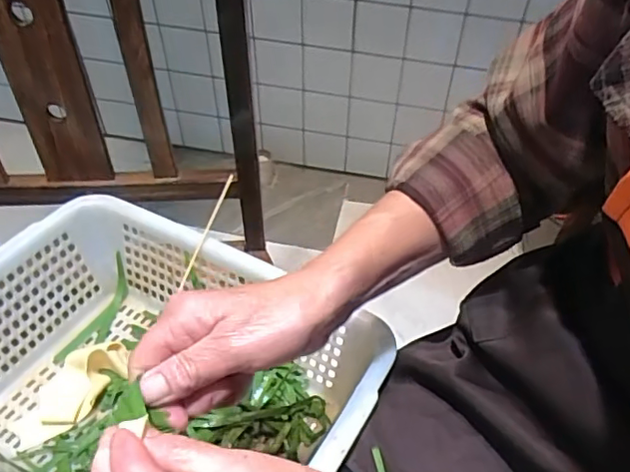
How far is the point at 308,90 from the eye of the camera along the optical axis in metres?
1.275

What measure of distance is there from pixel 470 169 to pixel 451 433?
18.0cm

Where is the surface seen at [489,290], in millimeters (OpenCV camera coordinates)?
(144, 47, 470)

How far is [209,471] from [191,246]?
0.314m

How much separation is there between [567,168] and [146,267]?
41.2 centimetres

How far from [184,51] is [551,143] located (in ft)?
3.558

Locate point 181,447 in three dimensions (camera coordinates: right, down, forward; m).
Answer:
(-0.062, 0.100, 0.263)

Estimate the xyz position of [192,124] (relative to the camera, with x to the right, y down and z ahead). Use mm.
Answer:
(-284, -252, 1406)

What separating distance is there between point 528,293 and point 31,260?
0.435 metres

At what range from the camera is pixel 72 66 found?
0.546 m

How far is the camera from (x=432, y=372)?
1.347 feet

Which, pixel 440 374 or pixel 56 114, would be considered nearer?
pixel 440 374

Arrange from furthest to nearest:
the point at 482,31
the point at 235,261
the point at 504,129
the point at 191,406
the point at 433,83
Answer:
the point at 433,83, the point at 482,31, the point at 235,261, the point at 504,129, the point at 191,406

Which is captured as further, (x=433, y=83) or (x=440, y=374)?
(x=433, y=83)

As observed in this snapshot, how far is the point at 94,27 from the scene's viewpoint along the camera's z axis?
129.5cm

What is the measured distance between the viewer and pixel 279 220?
4.178 feet

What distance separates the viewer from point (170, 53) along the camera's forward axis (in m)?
1.295

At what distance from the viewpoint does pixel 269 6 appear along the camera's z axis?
1177 millimetres

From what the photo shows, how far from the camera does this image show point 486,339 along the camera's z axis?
412mm

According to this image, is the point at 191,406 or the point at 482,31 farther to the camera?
the point at 482,31

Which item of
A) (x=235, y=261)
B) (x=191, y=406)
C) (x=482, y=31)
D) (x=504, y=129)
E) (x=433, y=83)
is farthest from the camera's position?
(x=433, y=83)

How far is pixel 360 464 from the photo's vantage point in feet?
1.299

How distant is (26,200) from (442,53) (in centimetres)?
82.1
